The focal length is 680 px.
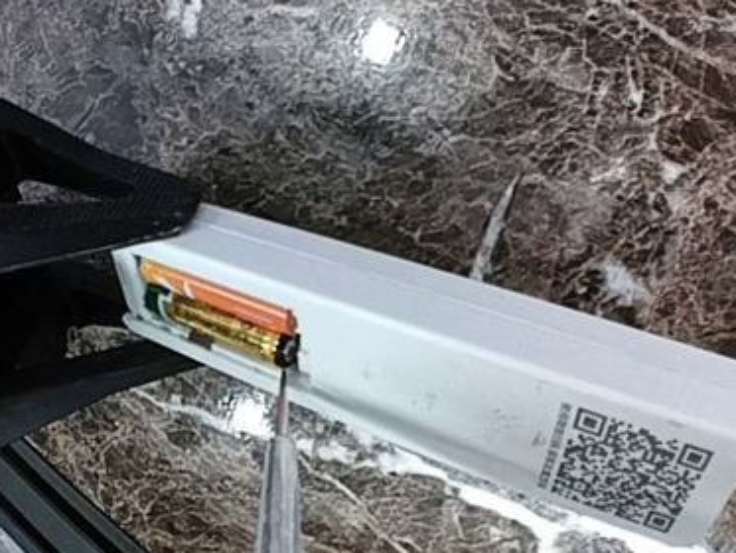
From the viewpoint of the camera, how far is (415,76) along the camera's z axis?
0.609ft

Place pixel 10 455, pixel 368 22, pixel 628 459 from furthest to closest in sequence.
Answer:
1. pixel 10 455
2. pixel 368 22
3. pixel 628 459

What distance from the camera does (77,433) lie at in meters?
0.25

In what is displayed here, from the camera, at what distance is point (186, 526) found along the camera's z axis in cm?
23.1

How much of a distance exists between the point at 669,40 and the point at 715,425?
103 mm

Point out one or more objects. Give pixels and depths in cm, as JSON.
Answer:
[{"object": "thin grey stick", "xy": [277, 473], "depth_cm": 12.0}, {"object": "batteries", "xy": [220, 315], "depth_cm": 14.8}]

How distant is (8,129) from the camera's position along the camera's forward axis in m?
0.16

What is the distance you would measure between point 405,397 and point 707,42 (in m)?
0.12

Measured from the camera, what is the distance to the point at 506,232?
17.8 cm

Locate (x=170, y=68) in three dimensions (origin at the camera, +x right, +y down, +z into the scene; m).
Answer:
(-0.068, -0.073, 0.221)

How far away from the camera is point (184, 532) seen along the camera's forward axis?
23.2 cm

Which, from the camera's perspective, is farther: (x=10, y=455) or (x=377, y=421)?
(x=10, y=455)

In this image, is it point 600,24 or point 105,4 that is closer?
point 600,24

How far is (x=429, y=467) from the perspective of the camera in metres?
0.19

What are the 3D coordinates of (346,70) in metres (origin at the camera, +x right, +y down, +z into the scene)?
(-0.006, -0.061, 0.194)

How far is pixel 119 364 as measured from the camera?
16.5 centimetres

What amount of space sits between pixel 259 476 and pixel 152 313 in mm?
80

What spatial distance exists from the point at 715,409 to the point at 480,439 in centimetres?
4.5
